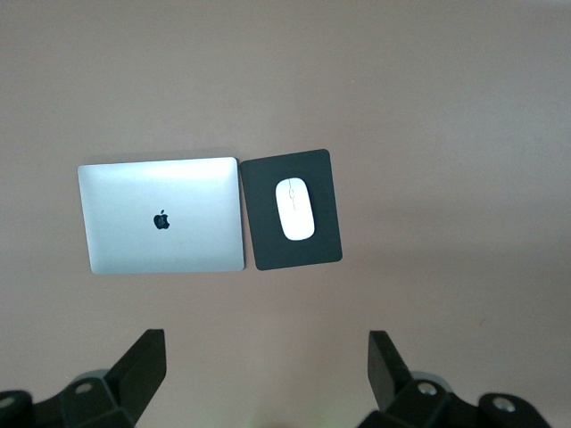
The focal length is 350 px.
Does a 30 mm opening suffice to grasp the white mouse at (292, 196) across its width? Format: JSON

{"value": false}

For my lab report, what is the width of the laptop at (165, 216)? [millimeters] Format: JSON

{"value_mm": 210}

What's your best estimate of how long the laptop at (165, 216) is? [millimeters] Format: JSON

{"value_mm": 304}

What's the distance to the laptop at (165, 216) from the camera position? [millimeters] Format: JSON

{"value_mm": 646}

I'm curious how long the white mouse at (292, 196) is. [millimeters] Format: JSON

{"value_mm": 113}

